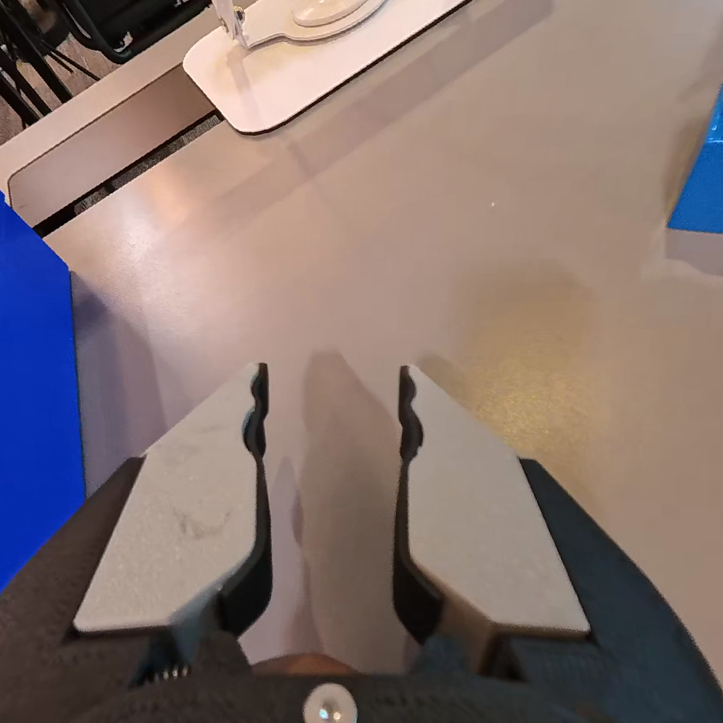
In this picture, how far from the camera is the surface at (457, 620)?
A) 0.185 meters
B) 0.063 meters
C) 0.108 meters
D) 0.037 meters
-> B)
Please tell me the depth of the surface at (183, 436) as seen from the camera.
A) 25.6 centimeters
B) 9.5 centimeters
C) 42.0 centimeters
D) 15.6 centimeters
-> B)
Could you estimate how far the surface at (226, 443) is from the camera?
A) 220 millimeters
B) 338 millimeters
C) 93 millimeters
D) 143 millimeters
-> C)
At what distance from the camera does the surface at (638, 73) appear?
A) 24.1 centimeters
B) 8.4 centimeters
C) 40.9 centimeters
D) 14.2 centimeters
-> A)
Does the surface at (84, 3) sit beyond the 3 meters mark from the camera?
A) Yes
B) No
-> B)
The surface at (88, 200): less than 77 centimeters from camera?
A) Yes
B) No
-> A)
